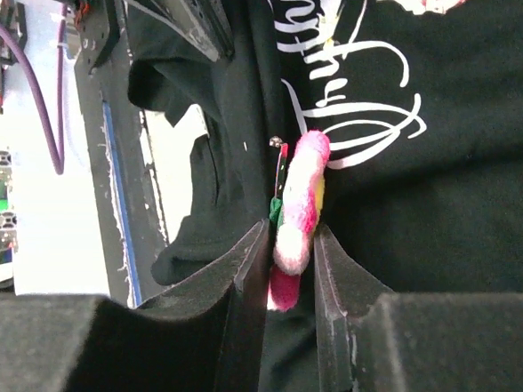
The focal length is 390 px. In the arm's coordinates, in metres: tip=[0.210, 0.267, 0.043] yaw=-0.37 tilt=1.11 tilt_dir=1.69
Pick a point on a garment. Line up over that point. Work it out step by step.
Garment: pixel (491, 108)
Where the gripper would land: (340, 228)
Error right in the picture ≈ 0.065 m
Error up in the picture ≈ 0.043 m
Picture right, in the arm's axes = (cos(yaw), sin(yaw)) = (cos(-0.37), sin(-0.37)) = (0.932, -0.362)
Picture up, in the arm's axes = (-sin(yaw), cos(yaw)) = (0.362, 0.932)
Move = error right · picture right + error up · picture up = 0.065 · (0.932, -0.362) + 0.043 · (0.362, 0.932) = (0.076, 0.017) m
New position = tip + move = (0.210, 0.267) + (0.076, 0.017) = (0.286, 0.284) m
Distance to move = √(0.076² + 0.017²) = 0.078 m
Lined up to begin with (within 0.02 m)? 0.078 ≥ 0.02, so no
